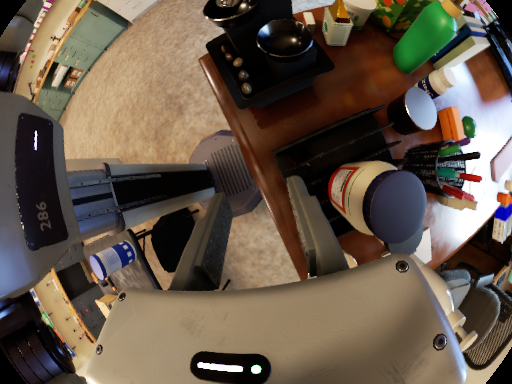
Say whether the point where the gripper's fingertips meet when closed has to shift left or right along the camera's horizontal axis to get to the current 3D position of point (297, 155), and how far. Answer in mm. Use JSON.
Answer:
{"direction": "right", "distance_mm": 65}

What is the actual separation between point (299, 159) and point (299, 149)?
1.9 cm

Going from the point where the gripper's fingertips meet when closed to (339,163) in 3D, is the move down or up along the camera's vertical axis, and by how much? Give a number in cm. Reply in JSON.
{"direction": "up", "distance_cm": 4.6}

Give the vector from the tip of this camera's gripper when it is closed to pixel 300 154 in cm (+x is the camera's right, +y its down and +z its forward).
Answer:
(6.9, -5.9, 13.2)

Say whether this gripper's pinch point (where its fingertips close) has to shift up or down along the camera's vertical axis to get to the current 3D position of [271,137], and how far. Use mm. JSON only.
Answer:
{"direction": "up", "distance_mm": 93}

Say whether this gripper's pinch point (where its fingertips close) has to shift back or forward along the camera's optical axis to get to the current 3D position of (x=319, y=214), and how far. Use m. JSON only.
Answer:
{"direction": "back", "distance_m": 0.063}

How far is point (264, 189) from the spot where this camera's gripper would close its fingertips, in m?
0.175

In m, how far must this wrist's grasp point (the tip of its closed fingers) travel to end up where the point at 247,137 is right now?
0.189

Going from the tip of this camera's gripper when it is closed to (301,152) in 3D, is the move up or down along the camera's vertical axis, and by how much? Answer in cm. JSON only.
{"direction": "up", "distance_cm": 6.2}

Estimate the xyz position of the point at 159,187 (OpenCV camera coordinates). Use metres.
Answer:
(-0.350, -0.016, 0.589)

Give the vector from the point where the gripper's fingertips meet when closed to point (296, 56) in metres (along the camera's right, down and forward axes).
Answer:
(0.043, -0.149, 0.011)

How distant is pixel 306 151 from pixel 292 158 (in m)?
0.026

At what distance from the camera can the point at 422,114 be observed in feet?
0.579

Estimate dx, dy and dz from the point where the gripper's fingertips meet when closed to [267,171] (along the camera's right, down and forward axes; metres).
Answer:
(0.018, -0.034, 0.163)

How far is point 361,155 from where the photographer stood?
25.1cm

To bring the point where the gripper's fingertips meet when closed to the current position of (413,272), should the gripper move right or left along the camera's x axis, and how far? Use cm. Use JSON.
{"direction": "right", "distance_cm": 4.0}

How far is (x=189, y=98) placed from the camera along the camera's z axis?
4.132 feet

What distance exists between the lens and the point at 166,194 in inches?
24.05

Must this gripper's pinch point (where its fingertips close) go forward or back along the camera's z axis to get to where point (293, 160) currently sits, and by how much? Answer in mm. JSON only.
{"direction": "forward", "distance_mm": 133}

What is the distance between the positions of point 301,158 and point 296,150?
18mm
